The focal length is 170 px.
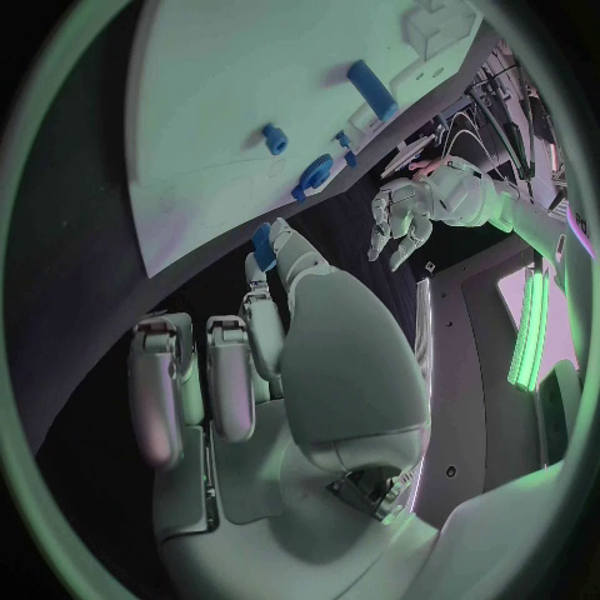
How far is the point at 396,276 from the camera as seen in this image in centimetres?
169.2

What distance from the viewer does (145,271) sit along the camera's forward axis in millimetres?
126

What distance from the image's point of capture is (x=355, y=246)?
1160mm

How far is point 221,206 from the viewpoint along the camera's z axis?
0.481 ft

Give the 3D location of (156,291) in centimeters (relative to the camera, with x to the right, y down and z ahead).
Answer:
(-18.1, -0.8, 17.6)

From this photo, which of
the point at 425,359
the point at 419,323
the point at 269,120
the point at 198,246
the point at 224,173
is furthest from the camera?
the point at 419,323

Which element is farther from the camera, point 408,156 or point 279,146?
point 408,156

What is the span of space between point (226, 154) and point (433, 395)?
1816mm

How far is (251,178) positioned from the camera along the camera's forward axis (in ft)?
0.468

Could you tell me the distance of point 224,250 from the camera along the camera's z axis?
27.1 centimetres

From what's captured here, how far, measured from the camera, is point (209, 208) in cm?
13.1

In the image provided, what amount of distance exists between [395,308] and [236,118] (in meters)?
1.699

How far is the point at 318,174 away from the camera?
0.222 meters

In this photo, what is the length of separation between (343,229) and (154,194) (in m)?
1.167

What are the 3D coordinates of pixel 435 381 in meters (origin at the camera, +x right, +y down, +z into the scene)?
(1.314, 0.620, 1.182)

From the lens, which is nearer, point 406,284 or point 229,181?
point 229,181

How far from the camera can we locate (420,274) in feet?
7.831

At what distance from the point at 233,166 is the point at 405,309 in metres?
2.031

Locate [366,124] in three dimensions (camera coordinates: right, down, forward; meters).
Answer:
(0.097, -0.191, 0.169)

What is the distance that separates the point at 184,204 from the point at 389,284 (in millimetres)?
1683

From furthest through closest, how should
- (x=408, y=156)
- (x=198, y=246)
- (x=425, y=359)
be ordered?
(x=425, y=359) > (x=408, y=156) > (x=198, y=246)

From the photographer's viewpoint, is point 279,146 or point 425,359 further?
point 425,359

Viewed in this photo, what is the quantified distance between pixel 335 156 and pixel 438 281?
2.843 metres
